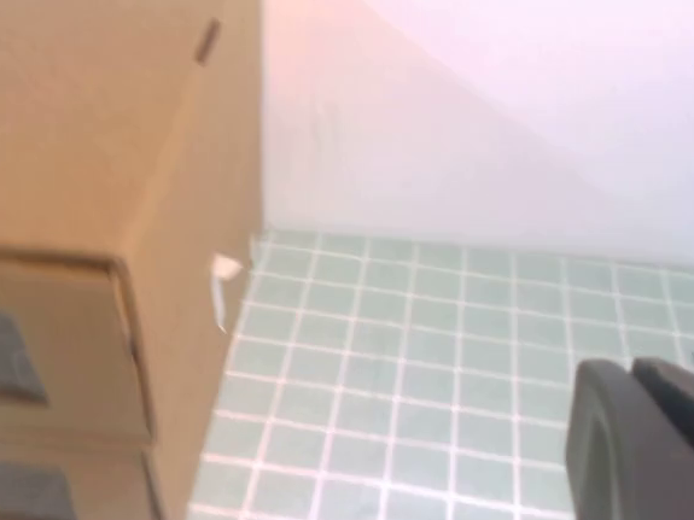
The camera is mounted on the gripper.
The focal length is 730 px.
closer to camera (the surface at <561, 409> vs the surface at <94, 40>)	The surface at <94, 40>.
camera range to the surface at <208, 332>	50.0 centimeters.
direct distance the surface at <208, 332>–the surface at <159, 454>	11.5 centimeters.
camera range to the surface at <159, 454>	40.1 centimeters.
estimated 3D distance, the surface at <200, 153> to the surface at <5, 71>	11.0 centimeters.
